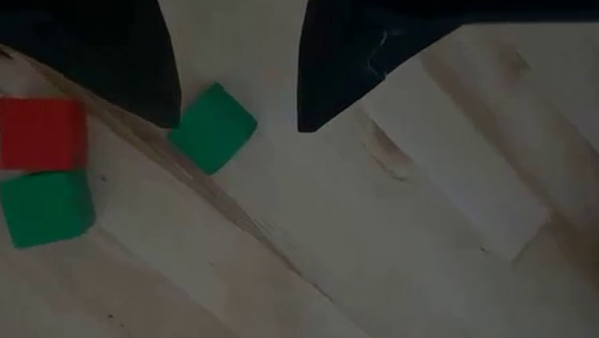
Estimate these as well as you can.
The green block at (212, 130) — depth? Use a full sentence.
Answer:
The green block at (212, 130) appears at a camera distance of 21 centimetres.
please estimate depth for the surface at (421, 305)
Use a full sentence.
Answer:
From where the picture was taken, the surface at (421, 305) is about 27 centimetres away.
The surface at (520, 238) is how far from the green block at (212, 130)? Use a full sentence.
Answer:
The distance separating the green block at (212, 130) and the surface at (520, 238) is roughly 21 centimetres.
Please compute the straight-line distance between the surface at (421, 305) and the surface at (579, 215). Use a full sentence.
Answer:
Going straight from the surface at (421, 305) to the surface at (579, 215) covers 12 centimetres.
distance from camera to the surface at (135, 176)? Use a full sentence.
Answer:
The depth of the surface at (135, 176) is 22 centimetres.
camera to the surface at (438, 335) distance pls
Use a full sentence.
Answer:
Judging by eye, the surface at (438, 335) is 28 centimetres from the camera.
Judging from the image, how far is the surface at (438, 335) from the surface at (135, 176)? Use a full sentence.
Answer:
Taking depth into account, the surface at (438, 335) and the surface at (135, 176) are 21 centimetres apart.
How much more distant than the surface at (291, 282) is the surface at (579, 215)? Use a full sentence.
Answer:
Depth-wise, the surface at (579, 215) exceeds the surface at (291, 282) by 5 centimetres.
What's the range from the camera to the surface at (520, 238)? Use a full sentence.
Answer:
Judging by eye, the surface at (520, 238) is 28 centimetres from the camera.
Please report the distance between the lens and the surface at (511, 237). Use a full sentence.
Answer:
The surface at (511, 237) has a depth from the camera of 28 centimetres.
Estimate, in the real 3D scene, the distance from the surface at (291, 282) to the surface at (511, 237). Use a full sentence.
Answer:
The distance from the surface at (291, 282) to the surface at (511, 237) is 14 centimetres.
